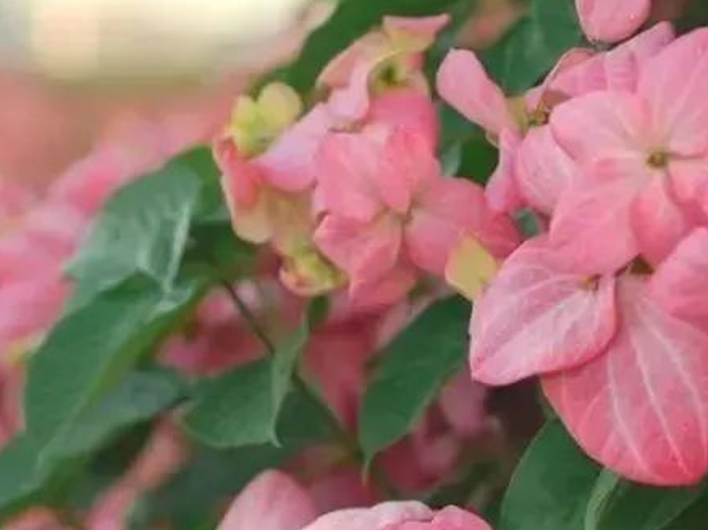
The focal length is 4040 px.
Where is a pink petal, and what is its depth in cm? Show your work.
Position in the image: (652, 395)
Endpoints: (621, 277), (681, 482)
Size in the image = sqrt((681 - 621)^2 + (482 - 277)^2) = 214 px
Actual size: about 5.0 cm
Depth = focal length * actual size / size in the image = 4040 * 5.0 / 214 = 94.4 cm
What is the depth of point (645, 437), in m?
0.949
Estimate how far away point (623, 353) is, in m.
0.954
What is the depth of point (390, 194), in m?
1.045
